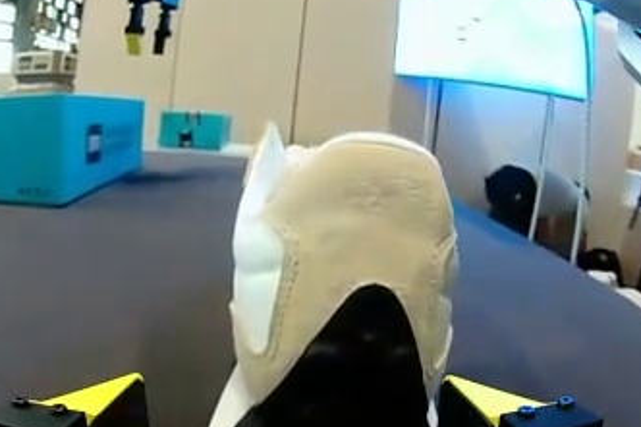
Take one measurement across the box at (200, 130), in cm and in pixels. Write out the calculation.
True size ≈ 30.4 cm
Opposite edges: (161, 128), (229, 132)
Size in the image = sqrt((229 - 161)^2 + (132 - 128)^2) = 68 px
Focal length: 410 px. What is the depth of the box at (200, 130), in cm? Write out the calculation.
Depth = focal length * true size / size in the image = 410 * 30.4 / 68 = 183.3 cm
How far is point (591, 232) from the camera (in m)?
2.25
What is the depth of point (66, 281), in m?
0.27
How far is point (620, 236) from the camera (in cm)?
220.9
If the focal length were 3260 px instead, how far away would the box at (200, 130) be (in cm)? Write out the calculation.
Depth = focal length * true size / size in the image = 3260 * 30.4 / 68 = 1457.4 cm
